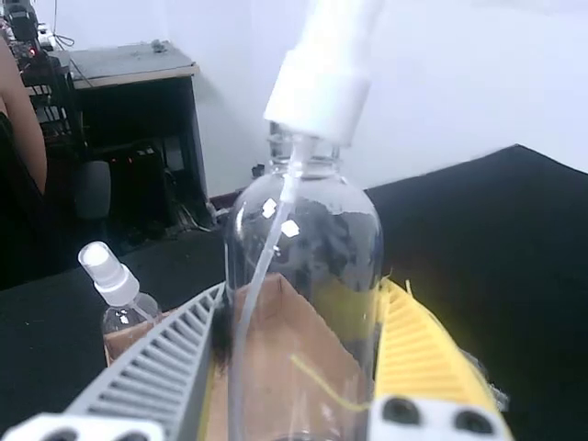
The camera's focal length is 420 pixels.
**Of point (250, 44) and the bottle at pixel (312, 239), which has the smaller depth?
A. point (250, 44) B. the bottle at pixel (312, 239)**
B. the bottle at pixel (312, 239)

**How far back from the lens is point (288, 175)?
A. 0.1m B. 0.2m**
A. 0.1m

**How far is point (260, 26) from me, looking through this camera?
A. 3.0m B. 1.6m C. 0.9m**
B. 1.6m

**depth of point (178, 200)
A. 3.4m B. 2.0m C. 1.2m D. 5.8m**
B. 2.0m

**Please report the distance between the lens and point (244, 106).
A. 1.8m B. 3.7m C. 0.4m D. 0.9m**
A. 1.8m

**Can you estimate how far point (250, 44) is from the bottle at pixel (312, 239)?
A. 3.0m B. 1.7m**
B. 1.7m

